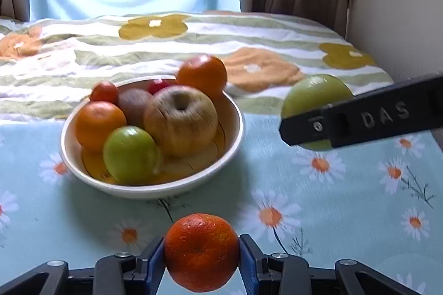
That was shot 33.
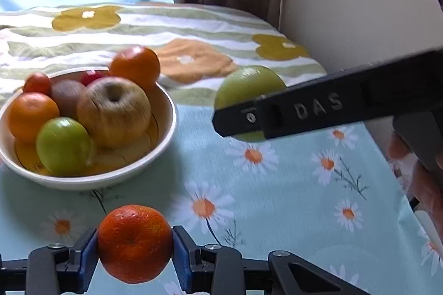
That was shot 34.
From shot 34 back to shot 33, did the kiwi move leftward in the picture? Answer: no
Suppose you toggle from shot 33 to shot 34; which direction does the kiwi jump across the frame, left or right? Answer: left
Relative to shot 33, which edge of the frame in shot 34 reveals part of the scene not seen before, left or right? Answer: right
